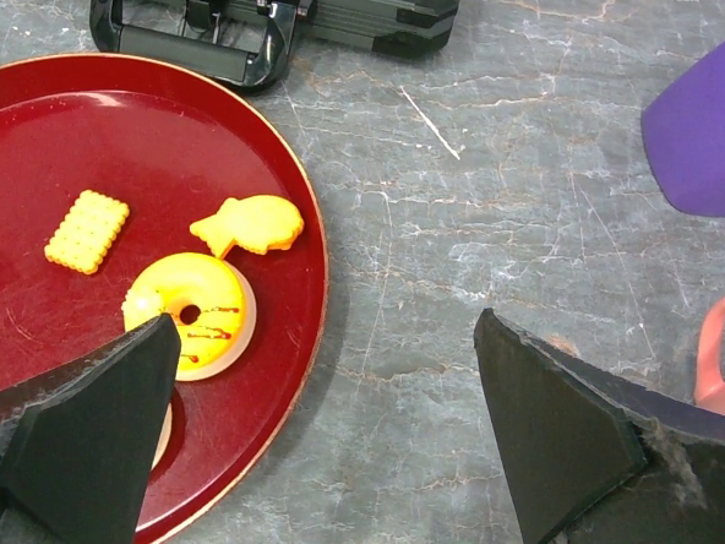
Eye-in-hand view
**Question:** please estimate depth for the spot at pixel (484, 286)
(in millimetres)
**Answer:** approximately 321 mm

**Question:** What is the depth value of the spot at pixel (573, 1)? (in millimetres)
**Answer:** approximately 414 mm

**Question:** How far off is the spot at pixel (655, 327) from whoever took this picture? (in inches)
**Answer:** approximately 12.7 in

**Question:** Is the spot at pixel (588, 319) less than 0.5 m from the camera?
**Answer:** yes

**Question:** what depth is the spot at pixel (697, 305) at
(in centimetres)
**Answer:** approximately 32.9 cm

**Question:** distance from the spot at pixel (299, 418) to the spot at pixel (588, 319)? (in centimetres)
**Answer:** approximately 17.8 cm

